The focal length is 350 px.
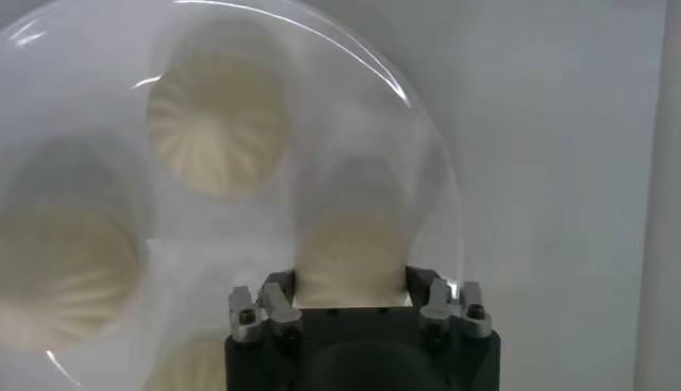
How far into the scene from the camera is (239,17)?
0.204 m

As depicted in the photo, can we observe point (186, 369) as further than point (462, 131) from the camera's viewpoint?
No

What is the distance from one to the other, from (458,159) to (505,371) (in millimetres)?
175

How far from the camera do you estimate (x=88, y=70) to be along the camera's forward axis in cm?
19.6

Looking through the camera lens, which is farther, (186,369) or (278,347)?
(186,369)

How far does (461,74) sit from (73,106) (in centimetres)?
25.0

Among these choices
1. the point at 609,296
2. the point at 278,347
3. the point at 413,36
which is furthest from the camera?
the point at 609,296

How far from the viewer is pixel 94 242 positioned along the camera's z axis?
7.71 inches

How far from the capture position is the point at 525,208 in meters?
0.273

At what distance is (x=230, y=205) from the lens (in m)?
0.228

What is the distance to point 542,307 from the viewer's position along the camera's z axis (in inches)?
11.14

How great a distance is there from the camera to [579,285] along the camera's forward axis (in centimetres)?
28.9

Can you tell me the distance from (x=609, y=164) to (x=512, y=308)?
14.3 cm

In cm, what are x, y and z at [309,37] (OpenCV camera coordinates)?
(-2.1, -10.0, 21.3)

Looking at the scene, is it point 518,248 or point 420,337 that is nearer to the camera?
point 420,337

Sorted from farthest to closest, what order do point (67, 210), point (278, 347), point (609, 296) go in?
point (609, 296) > point (67, 210) > point (278, 347)

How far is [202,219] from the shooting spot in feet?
0.739

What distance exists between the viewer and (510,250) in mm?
273

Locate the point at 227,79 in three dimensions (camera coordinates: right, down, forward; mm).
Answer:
(-64, -68, 194)

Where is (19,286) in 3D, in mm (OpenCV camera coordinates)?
(-164, 43, 176)

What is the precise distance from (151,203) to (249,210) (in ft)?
0.196

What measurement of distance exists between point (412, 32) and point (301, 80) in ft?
0.290

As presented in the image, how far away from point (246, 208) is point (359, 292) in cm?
9.1
